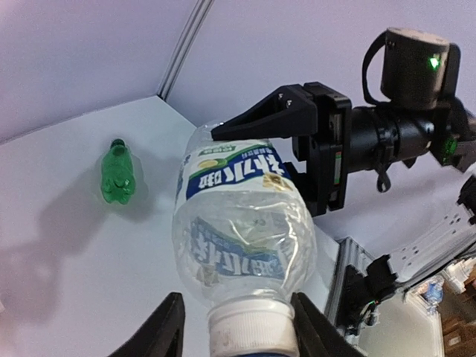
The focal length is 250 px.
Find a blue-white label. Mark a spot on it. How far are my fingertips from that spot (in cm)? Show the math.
Where the fingertips would meet: pixel (236, 305), depth: about 9.3 cm
Blue-white label: pixel (216, 249), depth: about 9.4 cm
Forward = object depth - fingertip depth = 9.4 - 9.3 = 0.1 cm
Right of the fingertips: about -0.8 cm
Down from the fingertips: about -2.4 cm
Distance = sqrt(forward^2 + right^2 + down^2) = sqrt(0.1^2 + (-0.8)^2 + (-2.4)^2) = 2.5 cm
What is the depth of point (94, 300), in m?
0.282
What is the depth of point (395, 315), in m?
0.551
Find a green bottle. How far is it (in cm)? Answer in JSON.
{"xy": [117, 182], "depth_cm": 37.4}
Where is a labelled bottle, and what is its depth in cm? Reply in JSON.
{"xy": [243, 238], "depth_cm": 9.5}
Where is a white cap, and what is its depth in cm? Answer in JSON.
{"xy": [248, 326], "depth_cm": 6.6}
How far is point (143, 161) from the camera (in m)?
0.512
